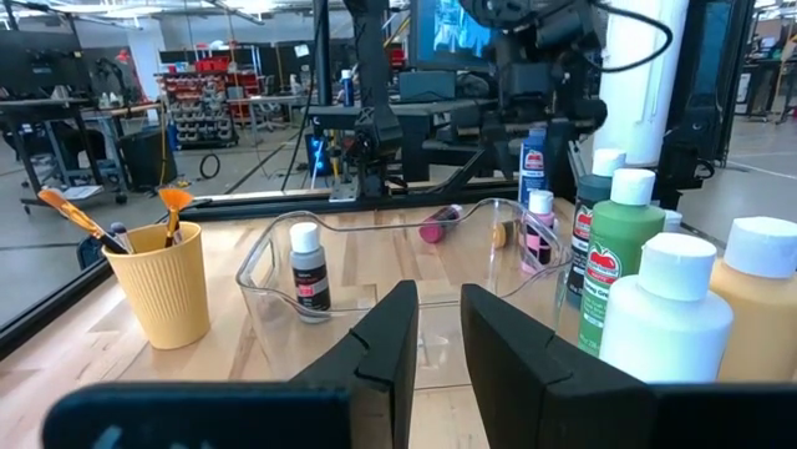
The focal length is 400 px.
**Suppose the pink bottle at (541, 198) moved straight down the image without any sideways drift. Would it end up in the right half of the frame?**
yes

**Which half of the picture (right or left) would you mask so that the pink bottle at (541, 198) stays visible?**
left

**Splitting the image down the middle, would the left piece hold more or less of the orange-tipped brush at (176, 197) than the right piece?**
more

